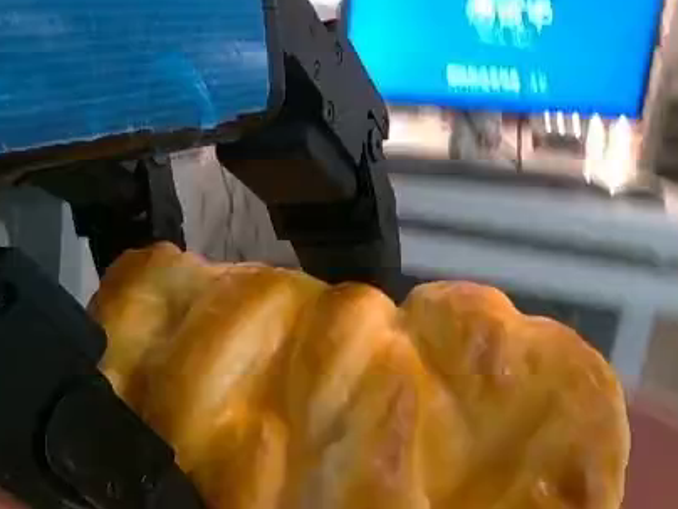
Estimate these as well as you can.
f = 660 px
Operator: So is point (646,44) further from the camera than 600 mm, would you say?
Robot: Yes
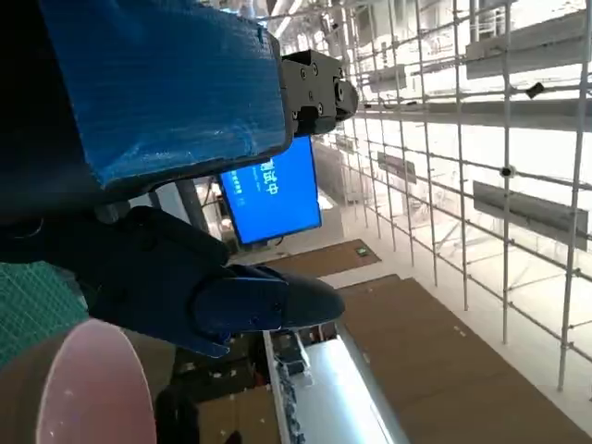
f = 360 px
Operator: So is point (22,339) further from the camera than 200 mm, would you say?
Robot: Yes
